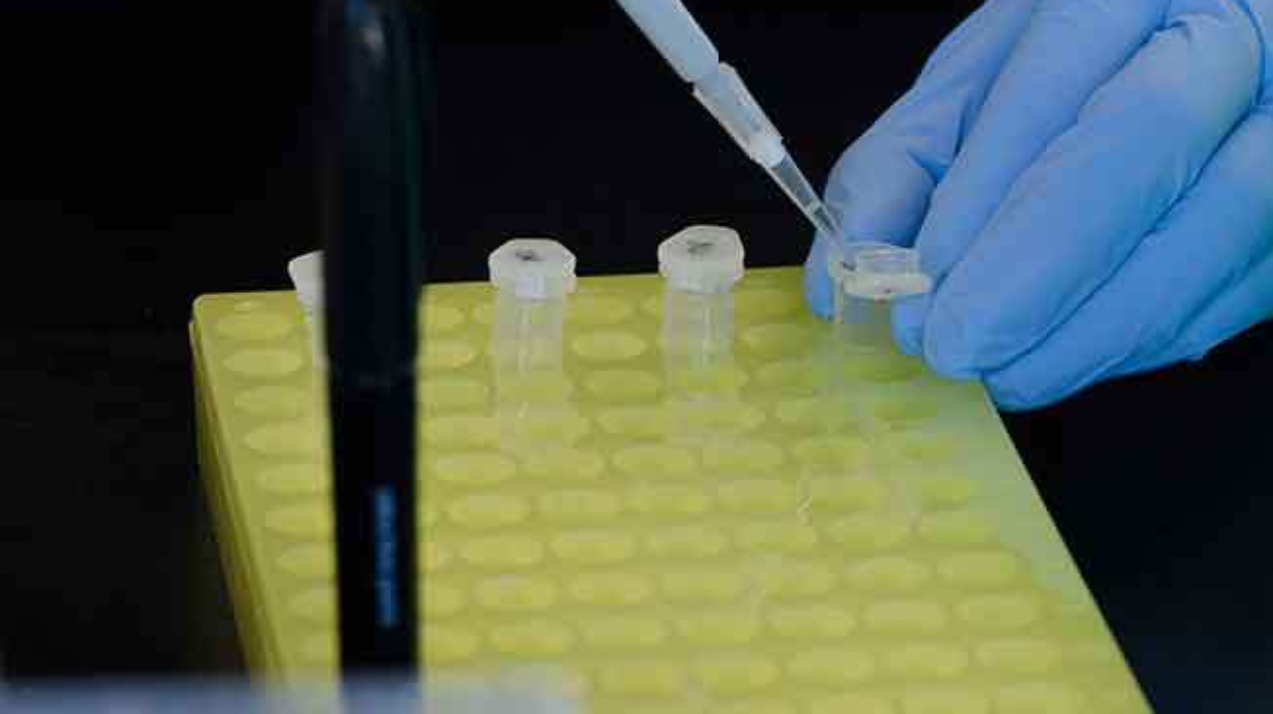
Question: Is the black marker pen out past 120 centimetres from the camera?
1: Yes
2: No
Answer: 2

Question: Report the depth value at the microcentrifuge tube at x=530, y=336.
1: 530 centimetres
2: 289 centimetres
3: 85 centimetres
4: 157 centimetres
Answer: 3

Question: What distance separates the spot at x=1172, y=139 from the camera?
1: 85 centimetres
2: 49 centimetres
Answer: 1

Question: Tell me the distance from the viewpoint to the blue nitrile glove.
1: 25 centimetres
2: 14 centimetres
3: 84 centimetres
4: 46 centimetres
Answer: 3

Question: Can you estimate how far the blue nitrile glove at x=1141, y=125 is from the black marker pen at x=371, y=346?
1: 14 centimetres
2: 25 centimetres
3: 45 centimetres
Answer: 2

